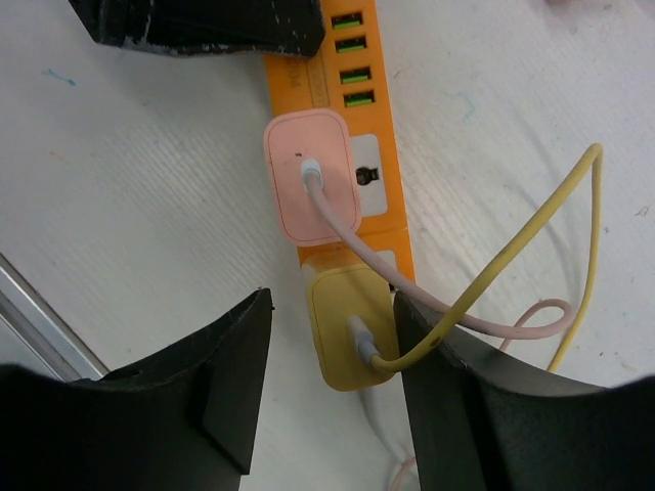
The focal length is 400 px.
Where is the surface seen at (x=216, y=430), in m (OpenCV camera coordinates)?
(-0.025, 0.037, 0.082)

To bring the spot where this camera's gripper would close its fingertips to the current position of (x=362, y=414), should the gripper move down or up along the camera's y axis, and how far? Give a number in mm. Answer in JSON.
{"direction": "down", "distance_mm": 69}

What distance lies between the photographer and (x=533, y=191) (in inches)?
7.93

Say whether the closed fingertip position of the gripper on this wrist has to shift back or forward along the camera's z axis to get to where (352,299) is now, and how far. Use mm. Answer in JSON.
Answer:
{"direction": "back", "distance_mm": 21}

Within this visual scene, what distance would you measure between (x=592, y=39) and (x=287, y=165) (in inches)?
6.78

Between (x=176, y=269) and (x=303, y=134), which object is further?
(x=176, y=269)

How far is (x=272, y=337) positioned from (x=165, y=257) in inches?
2.68

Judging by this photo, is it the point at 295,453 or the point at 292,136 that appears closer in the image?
the point at 292,136

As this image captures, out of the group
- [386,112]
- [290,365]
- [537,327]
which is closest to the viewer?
[386,112]

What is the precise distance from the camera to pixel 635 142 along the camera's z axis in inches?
7.84

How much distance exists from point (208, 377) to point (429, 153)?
0.16 metres

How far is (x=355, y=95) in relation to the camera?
0.550 ft

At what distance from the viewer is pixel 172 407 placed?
6.1 centimetres

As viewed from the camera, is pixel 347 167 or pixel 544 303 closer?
pixel 347 167

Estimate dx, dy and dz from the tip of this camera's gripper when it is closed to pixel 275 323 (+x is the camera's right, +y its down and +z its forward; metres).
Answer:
(-0.030, 0.019, 0.059)

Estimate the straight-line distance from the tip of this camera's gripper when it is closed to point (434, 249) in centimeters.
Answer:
7.8

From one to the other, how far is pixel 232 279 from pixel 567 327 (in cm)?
17.7

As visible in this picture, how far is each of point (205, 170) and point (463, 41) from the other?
14.0 centimetres

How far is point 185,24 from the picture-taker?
0.11 m

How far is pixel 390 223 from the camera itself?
172mm

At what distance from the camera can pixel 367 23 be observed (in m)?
0.16

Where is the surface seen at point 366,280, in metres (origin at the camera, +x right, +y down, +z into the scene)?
(0.010, 0.009, 0.128)

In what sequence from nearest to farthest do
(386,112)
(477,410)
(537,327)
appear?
(477,410), (386,112), (537,327)

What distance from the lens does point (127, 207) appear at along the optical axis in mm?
200

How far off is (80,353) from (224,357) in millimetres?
163

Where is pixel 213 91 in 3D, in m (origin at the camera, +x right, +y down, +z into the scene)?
(-0.059, -0.078, 0.194)

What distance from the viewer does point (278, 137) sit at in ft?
0.41
